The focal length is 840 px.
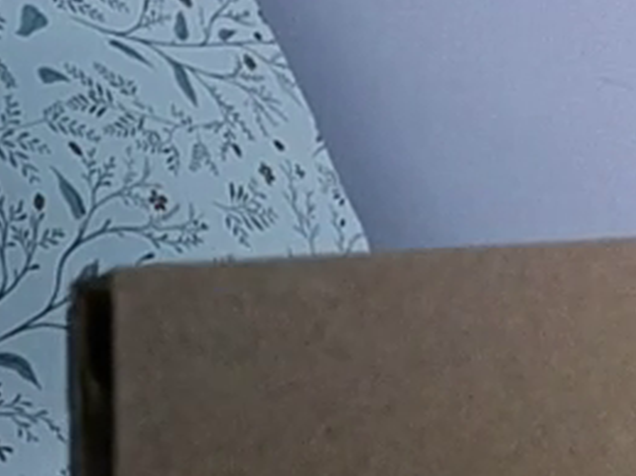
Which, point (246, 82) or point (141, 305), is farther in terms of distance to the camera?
point (246, 82)

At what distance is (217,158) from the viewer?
1.851 ft

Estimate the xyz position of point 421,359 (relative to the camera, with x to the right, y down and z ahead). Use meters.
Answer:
(0.008, 0.009, 0.062)

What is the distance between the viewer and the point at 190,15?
615mm

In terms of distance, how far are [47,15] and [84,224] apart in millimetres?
143

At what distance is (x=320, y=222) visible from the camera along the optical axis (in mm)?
642

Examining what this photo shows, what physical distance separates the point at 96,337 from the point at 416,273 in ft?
0.08

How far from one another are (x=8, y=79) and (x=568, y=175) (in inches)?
17.17

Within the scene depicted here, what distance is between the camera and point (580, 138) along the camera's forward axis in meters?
0.65

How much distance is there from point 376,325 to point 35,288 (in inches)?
14.25

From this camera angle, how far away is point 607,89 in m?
0.63

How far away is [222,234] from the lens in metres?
0.53

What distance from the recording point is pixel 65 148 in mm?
449

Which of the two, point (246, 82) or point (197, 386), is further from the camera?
point (246, 82)

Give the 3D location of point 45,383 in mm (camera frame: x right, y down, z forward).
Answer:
(-127, 70, 376)

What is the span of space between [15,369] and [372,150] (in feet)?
1.46

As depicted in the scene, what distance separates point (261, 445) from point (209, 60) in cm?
57.7

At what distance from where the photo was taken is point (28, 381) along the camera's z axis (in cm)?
36.9

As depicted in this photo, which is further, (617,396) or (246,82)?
(246,82)

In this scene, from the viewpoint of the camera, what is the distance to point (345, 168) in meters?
0.76

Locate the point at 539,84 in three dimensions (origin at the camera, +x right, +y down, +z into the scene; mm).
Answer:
(182, -122, 661)
